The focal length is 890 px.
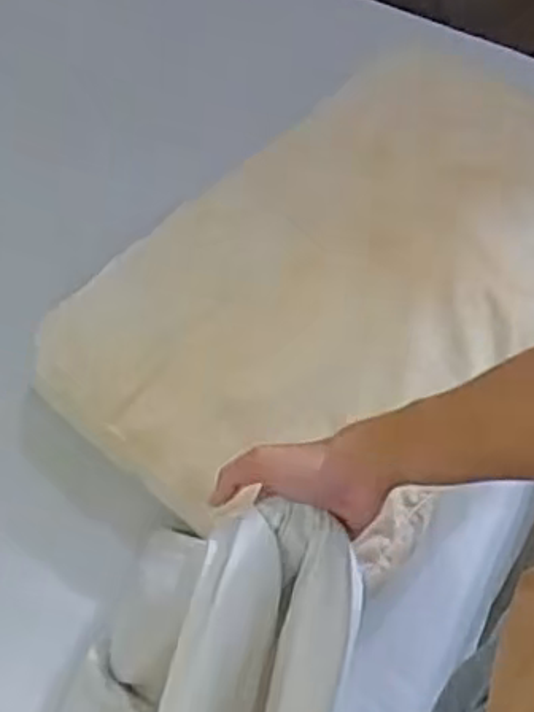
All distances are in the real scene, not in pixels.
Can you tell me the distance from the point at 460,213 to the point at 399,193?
2.55 inches

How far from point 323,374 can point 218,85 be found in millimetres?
829

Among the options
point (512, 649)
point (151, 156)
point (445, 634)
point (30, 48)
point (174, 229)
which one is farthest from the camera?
point (151, 156)

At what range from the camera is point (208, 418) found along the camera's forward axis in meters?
0.868

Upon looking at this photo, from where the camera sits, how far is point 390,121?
923 mm

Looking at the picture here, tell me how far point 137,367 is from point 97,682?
11.30 inches

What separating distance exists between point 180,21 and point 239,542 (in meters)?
1.070

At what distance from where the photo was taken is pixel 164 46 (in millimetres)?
1484

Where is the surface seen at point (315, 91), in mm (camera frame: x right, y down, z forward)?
(84, -454, 1511)

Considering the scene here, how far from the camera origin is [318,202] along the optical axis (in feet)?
2.908

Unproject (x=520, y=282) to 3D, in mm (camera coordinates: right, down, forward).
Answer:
(261, -76, 893)

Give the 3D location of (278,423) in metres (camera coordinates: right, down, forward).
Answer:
(0.013, 0.065, 0.863)

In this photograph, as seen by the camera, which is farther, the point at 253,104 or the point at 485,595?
the point at 253,104

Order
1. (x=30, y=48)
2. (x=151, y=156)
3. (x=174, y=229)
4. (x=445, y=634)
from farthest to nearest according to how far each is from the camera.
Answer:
(x=151, y=156)
(x=30, y=48)
(x=174, y=229)
(x=445, y=634)

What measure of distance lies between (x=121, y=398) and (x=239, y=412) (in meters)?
0.116

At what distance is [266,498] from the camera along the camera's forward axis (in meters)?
0.645

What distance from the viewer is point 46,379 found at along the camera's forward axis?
0.911 metres

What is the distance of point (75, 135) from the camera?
1.617m

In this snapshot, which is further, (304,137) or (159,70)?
(159,70)

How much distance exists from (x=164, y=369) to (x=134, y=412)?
50 millimetres

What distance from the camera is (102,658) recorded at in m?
0.818

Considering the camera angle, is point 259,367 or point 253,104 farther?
point 253,104

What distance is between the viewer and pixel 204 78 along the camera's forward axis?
1530 mm
